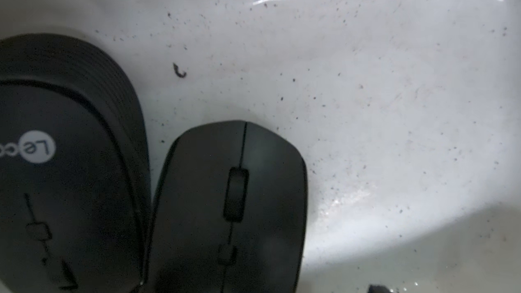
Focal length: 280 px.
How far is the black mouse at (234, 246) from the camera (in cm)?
9.4
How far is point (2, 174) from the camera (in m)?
0.08
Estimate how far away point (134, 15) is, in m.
0.10
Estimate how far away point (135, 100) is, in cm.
10.3
